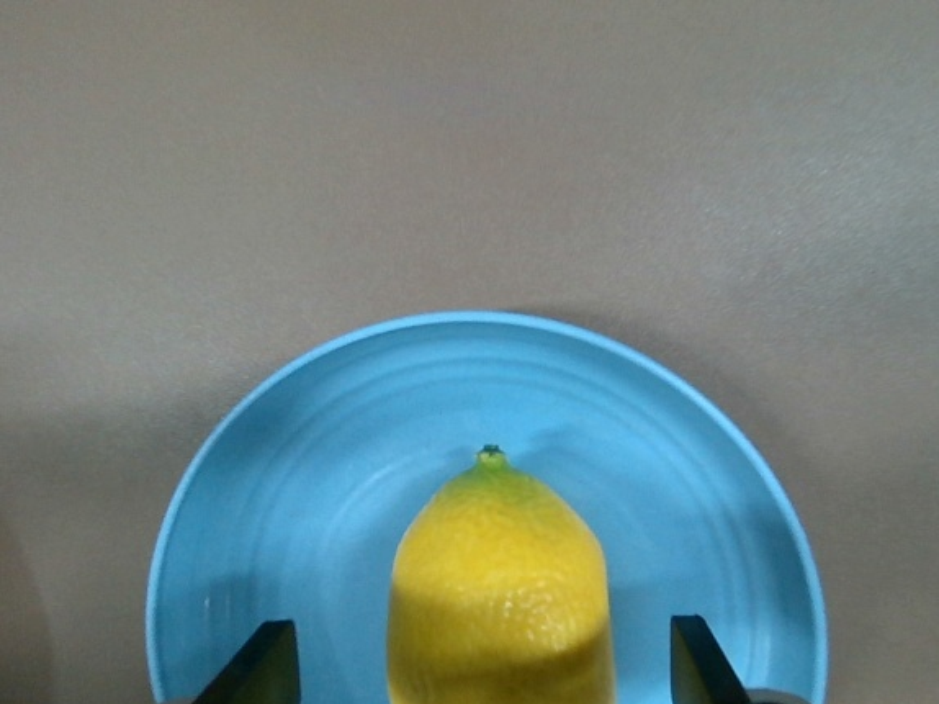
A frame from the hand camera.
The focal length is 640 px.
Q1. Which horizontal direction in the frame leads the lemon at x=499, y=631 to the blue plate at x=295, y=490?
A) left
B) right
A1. A

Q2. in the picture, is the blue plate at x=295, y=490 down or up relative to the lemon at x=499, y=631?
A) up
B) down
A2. A

